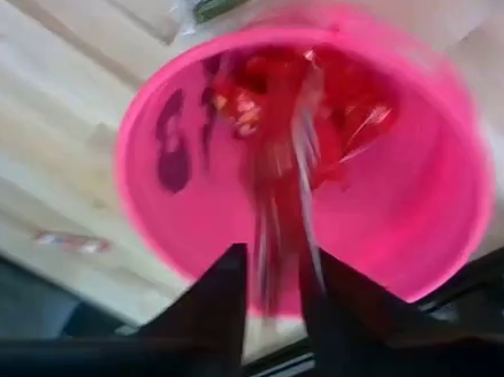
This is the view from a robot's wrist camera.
the pink bucket at (x=432, y=225) left or right of hand: Right
the pink bucket at (x=432, y=225) forward distance from tips along the tool axis: 5.3 cm
